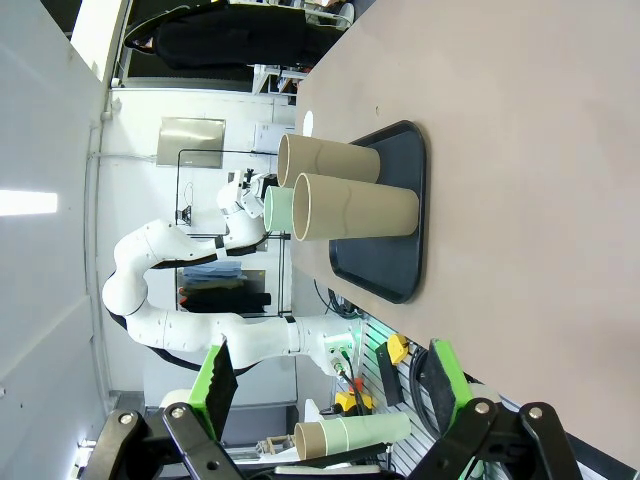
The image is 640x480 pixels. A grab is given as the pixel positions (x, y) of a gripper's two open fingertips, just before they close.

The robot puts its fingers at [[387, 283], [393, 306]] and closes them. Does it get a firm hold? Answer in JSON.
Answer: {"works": false, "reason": "slips"}

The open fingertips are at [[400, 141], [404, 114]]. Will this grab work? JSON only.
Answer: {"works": true}

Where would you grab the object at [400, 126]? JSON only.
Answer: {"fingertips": [[388, 306], [391, 282]]}

